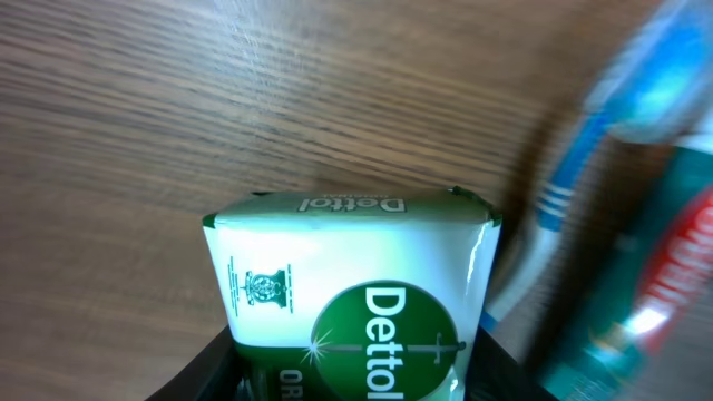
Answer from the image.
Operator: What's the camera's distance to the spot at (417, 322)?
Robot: around 6.5 cm
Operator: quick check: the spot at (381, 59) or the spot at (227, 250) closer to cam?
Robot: the spot at (227, 250)
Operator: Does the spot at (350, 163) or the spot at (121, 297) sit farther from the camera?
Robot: the spot at (121, 297)
